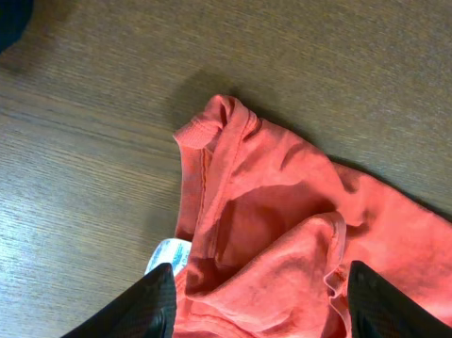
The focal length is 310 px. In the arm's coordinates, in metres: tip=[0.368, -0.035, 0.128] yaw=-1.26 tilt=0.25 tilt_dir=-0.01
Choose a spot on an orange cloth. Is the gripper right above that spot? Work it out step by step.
Orange cloth: at (287, 216)
Spot straight below the gripper: (249, 180)
Error right in the image ~ 0.028 m
Error up in the image ~ -0.030 m
Image right, in the arm's axes = (cos(yaw), sin(yaw)) = (cos(-1.26), sin(-1.26)) = (0.306, -0.952)
Image up, in the arm's axes = (-sin(yaw), cos(yaw)) = (0.952, 0.306)
Move = error right * image right + error up * image up = 0.028 * (0.306, -0.952) + (-0.030) * (0.952, 0.306) = (-0.020, -0.036) m
Goal = tip + move = (0.368, -0.035) + (-0.020, -0.036) = (0.348, -0.071) m
Distance to move = sqrt((-0.020)**2 + (-0.036)**2) = 0.041 m
Lined up (within 0.02 m)? 0.041 >= 0.02, so no
